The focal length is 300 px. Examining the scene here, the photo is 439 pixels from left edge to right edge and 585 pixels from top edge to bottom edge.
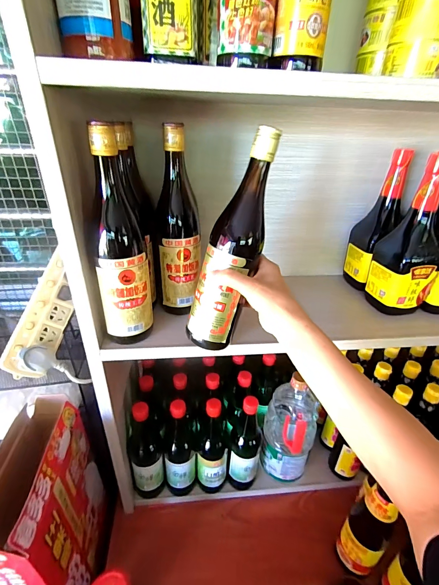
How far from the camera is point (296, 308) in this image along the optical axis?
0.35m

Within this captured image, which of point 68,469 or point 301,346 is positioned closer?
point 301,346

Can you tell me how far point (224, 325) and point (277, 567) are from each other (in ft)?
1.81

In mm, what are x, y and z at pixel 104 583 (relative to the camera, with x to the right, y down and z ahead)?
(-184, 467, 482)

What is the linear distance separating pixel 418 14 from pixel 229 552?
3.075 ft

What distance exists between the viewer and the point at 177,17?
0.34 metres

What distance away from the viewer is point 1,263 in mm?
640

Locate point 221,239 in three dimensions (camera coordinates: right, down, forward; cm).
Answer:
(0.3, -6.7, 38.0)

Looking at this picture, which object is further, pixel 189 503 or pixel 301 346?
pixel 189 503

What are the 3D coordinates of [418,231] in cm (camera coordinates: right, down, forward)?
(32.3, -10.0, 48.8)

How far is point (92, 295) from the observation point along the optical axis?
0.40 m

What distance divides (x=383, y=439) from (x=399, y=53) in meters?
0.47

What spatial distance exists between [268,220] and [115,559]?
2.466 ft

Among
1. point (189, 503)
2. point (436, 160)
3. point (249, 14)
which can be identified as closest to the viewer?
point (249, 14)

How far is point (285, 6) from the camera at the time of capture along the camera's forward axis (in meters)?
0.35

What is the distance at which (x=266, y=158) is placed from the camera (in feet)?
1.15

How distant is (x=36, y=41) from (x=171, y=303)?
0.35 meters

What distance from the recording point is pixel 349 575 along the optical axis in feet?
1.91

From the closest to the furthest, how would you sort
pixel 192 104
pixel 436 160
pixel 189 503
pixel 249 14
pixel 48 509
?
pixel 249 14
pixel 48 509
pixel 436 160
pixel 192 104
pixel 189 503

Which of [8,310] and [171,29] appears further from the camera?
[8,310]

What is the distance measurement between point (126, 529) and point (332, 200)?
2.654ft

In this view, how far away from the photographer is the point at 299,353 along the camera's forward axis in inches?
14.11

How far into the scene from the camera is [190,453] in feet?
2.05
